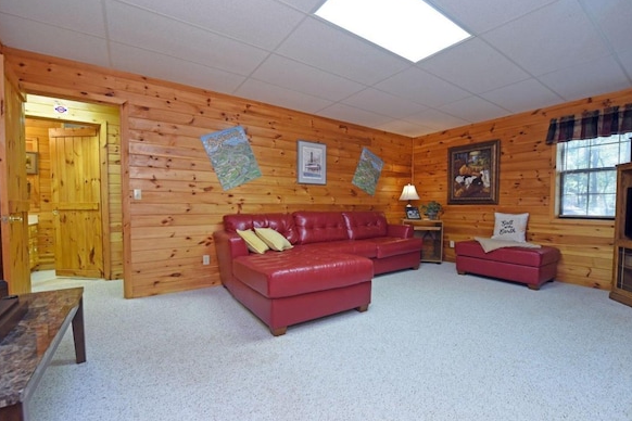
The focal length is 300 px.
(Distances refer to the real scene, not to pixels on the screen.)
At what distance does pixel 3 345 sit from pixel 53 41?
8.09 ft

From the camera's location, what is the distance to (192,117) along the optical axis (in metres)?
3.38

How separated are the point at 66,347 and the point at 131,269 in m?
1.09

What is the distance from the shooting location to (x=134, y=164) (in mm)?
3064

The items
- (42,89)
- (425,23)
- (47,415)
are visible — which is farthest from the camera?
(42,89)

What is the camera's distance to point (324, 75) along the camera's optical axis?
3.00 m

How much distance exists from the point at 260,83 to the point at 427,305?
2.86 m

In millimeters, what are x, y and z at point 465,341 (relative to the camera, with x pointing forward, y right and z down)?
(2070, 1073, 941)

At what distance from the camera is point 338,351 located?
6.44 ft

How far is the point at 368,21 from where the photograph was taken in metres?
2.15

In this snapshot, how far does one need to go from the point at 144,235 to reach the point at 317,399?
2.53 m

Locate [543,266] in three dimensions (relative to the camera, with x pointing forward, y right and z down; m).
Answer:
(3.31, 2.60, 0.64)

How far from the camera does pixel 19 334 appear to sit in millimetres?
1214

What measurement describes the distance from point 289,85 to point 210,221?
5.89 feet

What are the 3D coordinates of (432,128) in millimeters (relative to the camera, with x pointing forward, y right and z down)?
(4931, 1953, -1360)

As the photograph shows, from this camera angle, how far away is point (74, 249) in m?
4.00

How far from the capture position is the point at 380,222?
15.1 ft

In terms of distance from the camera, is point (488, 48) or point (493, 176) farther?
point (493, 176)

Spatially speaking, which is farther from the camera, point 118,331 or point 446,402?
point 118,331

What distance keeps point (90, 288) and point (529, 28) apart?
4.89 meters

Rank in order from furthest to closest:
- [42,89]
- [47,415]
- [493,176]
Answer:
1. [493,176]
2. [42,89]
3. [47,415]

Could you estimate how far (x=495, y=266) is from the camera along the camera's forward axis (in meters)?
3.59

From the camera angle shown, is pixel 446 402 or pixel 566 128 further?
pixel 566 128
